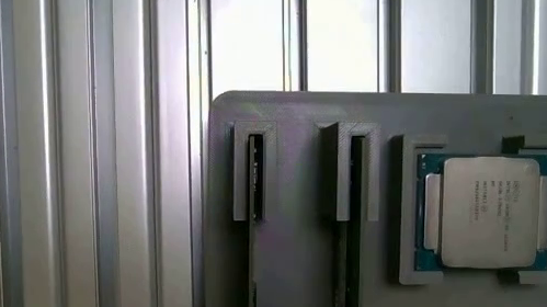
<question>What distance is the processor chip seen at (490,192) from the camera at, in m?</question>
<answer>About 0.162m.</answer>
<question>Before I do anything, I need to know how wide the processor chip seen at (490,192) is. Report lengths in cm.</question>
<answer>About 3.7cm.</answer>
